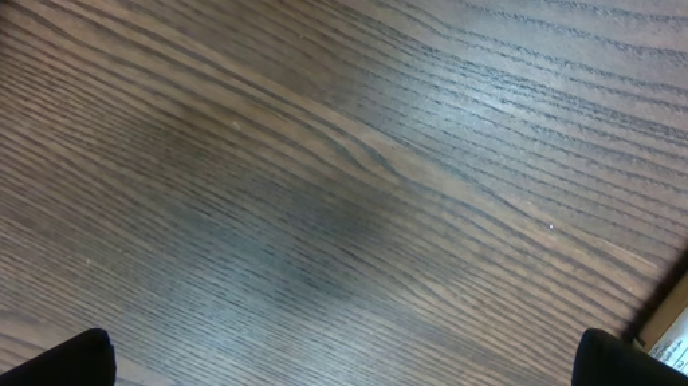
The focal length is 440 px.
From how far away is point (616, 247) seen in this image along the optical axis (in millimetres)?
204

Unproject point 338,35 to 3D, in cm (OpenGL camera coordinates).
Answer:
(-0.2, 6.7, -18.6)

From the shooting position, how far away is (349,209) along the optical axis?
7.97 inches

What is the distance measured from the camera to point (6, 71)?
0.627ft

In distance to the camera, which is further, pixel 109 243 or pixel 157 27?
pixel 109 243

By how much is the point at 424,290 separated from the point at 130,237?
144 mm

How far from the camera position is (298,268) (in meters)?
0.209

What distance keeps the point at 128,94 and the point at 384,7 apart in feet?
0.388

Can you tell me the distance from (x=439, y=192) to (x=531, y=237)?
4.9 centimetres

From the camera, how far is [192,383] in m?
0.226

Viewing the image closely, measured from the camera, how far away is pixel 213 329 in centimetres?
21.8

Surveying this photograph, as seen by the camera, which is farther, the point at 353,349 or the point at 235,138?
the point at 353,349

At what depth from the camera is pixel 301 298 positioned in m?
0.213

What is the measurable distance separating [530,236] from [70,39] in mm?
225

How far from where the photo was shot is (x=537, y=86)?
0.621ft

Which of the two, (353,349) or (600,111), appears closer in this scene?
(600,111)

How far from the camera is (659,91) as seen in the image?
189 millimetres

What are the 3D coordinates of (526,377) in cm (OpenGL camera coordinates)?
(9.3, -9.4, -22.0)

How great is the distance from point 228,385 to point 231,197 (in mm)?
102

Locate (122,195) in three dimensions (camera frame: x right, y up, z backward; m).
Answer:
(-0.104, -0.001, -0.203)

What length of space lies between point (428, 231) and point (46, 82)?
18.6 centimetres
